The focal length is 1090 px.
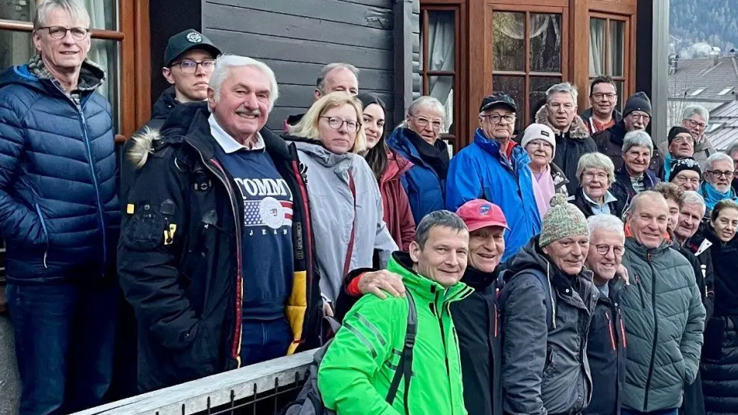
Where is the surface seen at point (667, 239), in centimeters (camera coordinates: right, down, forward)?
(158, 17, 568)

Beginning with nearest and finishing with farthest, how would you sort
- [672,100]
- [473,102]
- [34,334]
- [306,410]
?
[306,410]
[34,334]
[473,102]
[672,100]

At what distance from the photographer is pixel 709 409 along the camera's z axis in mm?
6347

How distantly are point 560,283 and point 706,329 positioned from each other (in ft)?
7.15

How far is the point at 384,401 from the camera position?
3676 millimetres

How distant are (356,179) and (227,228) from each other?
2.52 feet

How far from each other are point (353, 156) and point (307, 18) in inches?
91.2

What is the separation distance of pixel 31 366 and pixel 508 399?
6.19ft

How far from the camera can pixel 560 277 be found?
4622 mm

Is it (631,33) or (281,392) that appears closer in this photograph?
(281,392)

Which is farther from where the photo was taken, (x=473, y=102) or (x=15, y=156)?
(x=473, y=102)

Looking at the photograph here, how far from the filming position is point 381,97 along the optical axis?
7312mm

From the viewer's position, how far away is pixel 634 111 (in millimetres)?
7756

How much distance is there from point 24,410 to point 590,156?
3402mm

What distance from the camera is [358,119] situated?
4.56 m

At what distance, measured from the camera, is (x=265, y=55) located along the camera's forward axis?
6.29m

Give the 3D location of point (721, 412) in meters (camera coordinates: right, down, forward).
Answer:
(2.09, 1.22, 6.34)

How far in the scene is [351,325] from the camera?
12.2 feet

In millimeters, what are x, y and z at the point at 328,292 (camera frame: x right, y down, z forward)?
(-160, 336, 4349)

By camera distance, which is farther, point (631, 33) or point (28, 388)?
point (631, 33)

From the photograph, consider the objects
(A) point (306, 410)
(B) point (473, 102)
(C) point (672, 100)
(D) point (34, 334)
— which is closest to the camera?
(A) point (306, 410)

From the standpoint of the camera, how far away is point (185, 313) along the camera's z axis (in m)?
3.85

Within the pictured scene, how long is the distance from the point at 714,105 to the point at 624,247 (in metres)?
61.9
